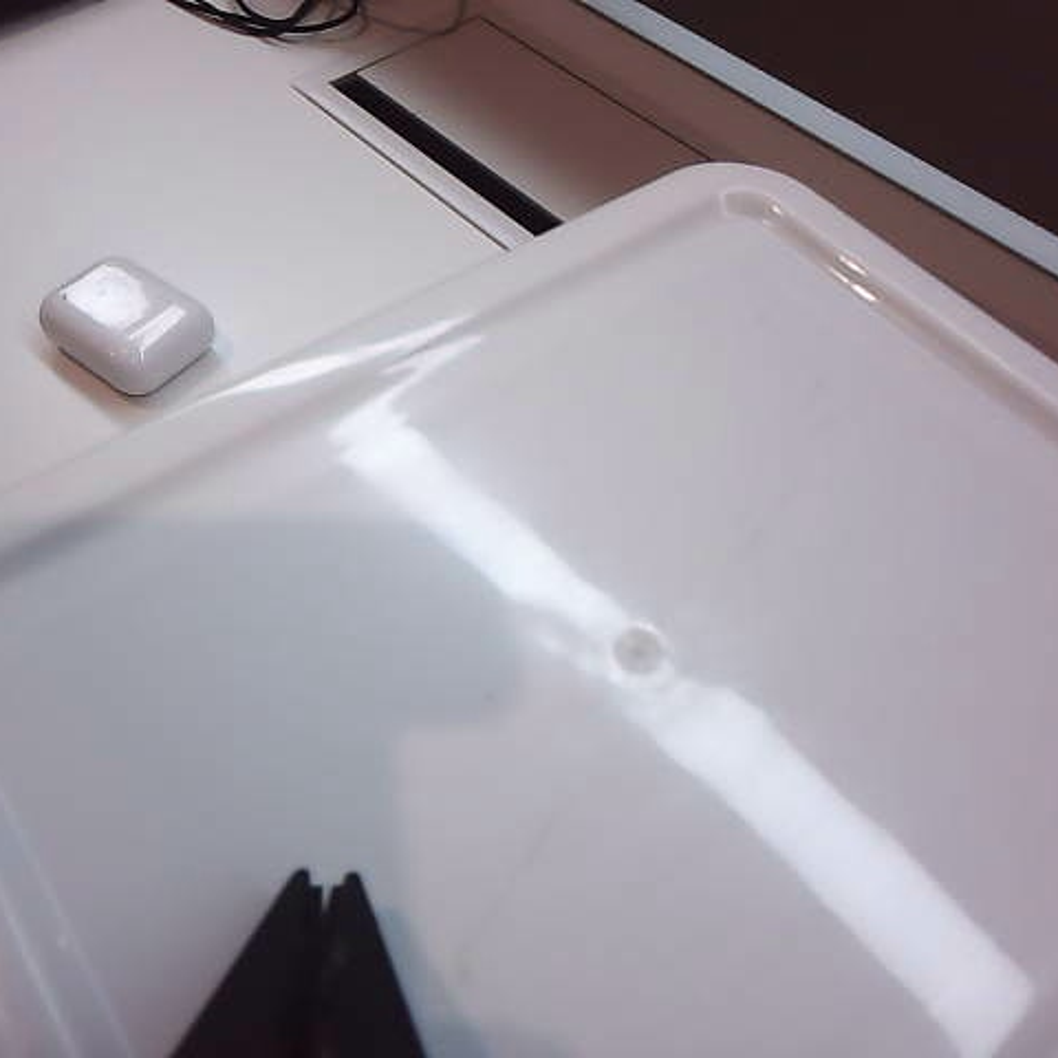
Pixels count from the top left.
**Question:** The earphone case at (128, 325): how wide in metres?
**Answer:** My estimate is 0.053 meters.

**Question:** What's the camera's distance to the earphone case at (128, 325) in metres?
**Answer:** I'd estimate 0.347 meters.

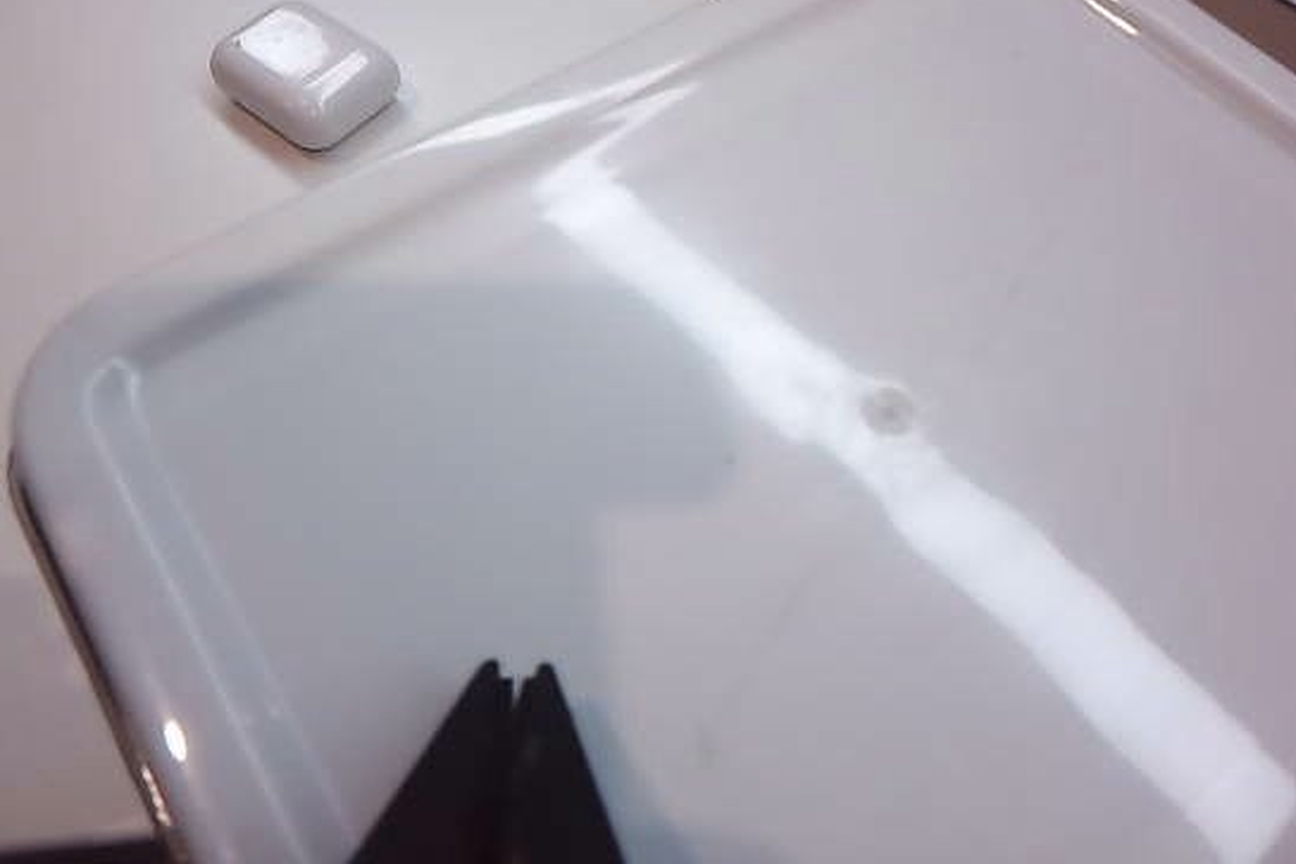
**Question:** What's the camera's distance to the table at (39, 196) in metres?
**Answer:** I'd estimate 0.344 meters.

